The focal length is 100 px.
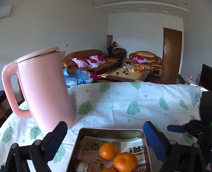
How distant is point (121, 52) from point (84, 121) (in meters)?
4.017

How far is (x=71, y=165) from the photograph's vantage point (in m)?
0.119

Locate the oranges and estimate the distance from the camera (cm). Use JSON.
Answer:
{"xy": [124, 162], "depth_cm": 13.0}

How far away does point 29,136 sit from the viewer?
19.5 cm

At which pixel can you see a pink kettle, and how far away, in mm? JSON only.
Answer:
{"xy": [43, 90], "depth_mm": 186}

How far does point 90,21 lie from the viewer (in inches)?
122.73

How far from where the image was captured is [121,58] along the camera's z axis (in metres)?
3.935

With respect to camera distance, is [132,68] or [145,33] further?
[145,33]

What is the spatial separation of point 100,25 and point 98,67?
96.07 inches

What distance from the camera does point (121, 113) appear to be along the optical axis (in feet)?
1.043

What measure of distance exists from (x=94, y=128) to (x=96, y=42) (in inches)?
155.18

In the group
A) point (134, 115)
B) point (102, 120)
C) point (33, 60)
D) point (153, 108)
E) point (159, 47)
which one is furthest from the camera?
point (159, 47)

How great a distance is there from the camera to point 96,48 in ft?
12.159

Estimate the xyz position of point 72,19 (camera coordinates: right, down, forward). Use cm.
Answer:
(-105.7, -218.3, 239.1)

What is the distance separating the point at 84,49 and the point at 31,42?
189.1 cm

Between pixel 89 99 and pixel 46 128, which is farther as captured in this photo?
pixel 89 99

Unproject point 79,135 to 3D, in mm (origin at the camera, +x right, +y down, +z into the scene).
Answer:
(-60, 111, 187)

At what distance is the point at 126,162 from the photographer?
0.424ft

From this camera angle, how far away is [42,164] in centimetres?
3.7
